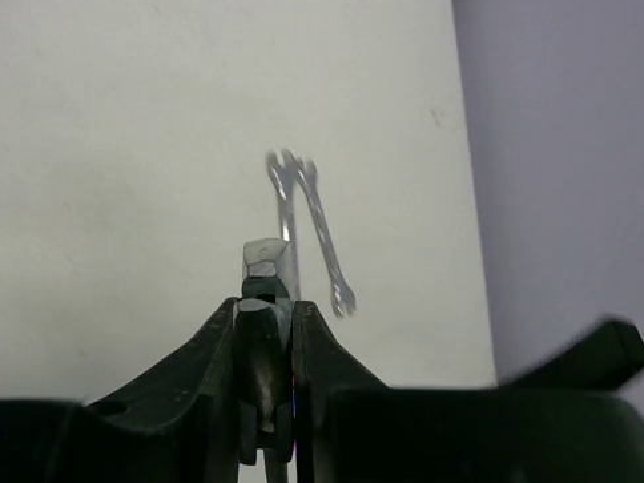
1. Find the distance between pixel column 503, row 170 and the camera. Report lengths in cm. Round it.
78 cm
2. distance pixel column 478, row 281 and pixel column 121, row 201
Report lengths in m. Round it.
0.54 m
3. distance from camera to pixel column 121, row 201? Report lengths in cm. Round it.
32 cm
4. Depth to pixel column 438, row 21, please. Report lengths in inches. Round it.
29 in
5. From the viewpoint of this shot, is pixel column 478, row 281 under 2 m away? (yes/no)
yes
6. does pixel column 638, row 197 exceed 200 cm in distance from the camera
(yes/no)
no
